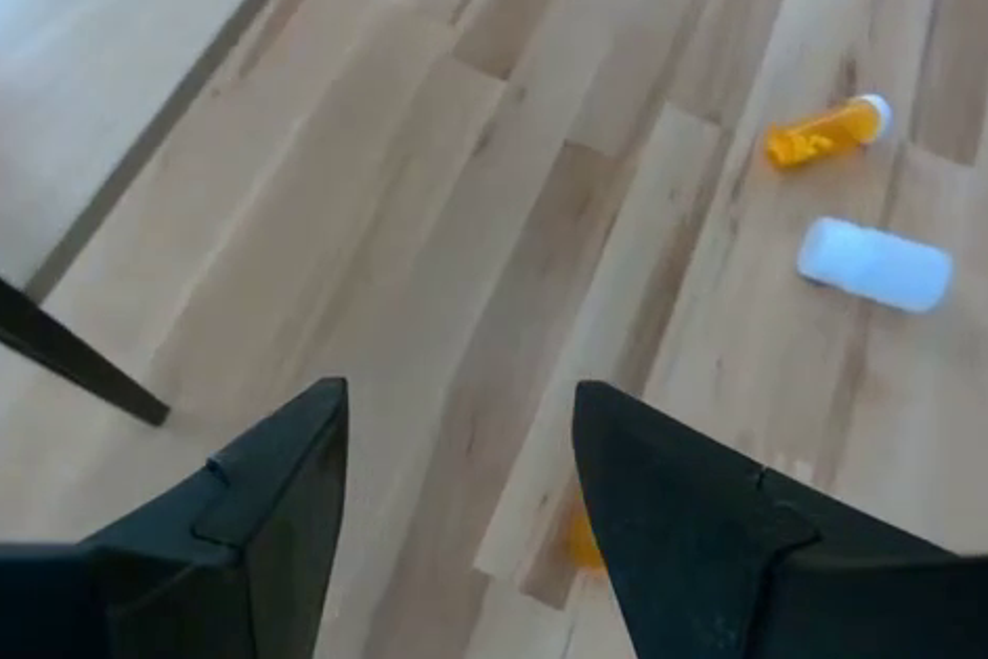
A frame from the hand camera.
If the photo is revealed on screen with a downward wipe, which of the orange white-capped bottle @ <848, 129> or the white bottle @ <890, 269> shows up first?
the orange white-capped bottle
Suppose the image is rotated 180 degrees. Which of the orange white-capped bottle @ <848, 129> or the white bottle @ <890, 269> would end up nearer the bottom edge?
the orange white-capped bottle
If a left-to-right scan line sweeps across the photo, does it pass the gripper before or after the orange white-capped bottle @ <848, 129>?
before
